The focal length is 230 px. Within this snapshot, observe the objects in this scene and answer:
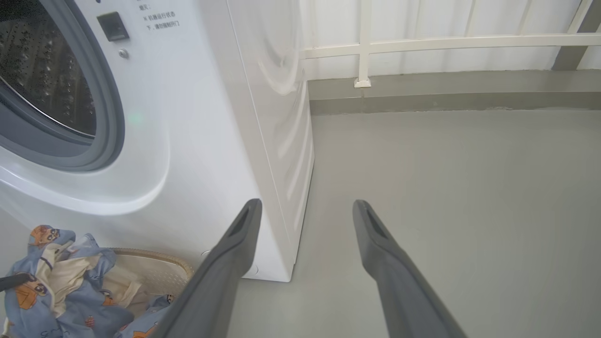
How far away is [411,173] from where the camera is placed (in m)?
0.644

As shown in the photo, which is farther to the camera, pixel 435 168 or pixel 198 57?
pixel 435 168

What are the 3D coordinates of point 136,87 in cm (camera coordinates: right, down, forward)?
(-16.4, -8.4, 22.6)

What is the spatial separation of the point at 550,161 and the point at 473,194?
0.939 ft

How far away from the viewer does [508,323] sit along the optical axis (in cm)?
35.0

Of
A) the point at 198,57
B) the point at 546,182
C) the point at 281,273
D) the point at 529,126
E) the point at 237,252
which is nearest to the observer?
the point at 237,252

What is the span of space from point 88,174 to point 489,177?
864mm

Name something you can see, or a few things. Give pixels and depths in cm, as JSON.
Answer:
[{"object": "low grey kerb", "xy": [445, 94], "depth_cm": 84.8}, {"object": "grey-blue rubber gasket", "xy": [110, 126], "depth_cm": 26.2}, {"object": "white railing", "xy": [364, 47], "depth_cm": 88.3}]

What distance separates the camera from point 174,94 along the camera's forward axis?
20.6 cm

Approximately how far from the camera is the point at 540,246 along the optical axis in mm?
434

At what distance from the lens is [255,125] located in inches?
10.31

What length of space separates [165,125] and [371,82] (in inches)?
38.22

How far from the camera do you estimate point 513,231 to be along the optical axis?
1.539 feet

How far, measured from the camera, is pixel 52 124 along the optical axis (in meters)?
0.364

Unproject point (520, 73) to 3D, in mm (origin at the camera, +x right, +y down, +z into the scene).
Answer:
(910, -402, 893)

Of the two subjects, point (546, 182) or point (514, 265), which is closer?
point (514, 265)

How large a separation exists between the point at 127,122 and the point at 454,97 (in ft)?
3.300

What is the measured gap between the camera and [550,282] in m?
0.382
